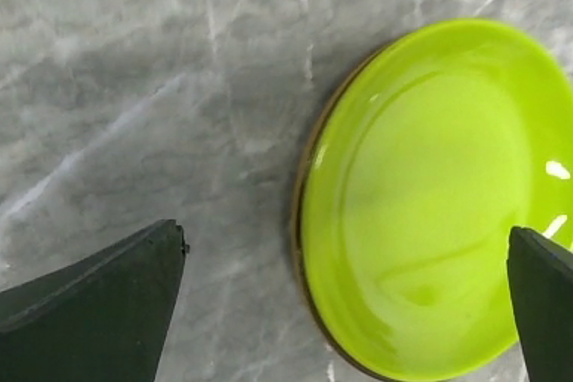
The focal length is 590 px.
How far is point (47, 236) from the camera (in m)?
0.18
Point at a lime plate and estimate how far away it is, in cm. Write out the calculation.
Location: (437, 200)
Endpoints: (339, 351), (537, 43)
Size in pixels = sqrt((537 - 339)**2 + (351 - 43)**2) = 366 px
Actual size ~ 15.1 cm
Depth = focal length * actual size / size in pixels = 590 * 15.1 / 366 = 24.3 cm
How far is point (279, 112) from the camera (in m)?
0.21
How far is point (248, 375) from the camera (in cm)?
22.1
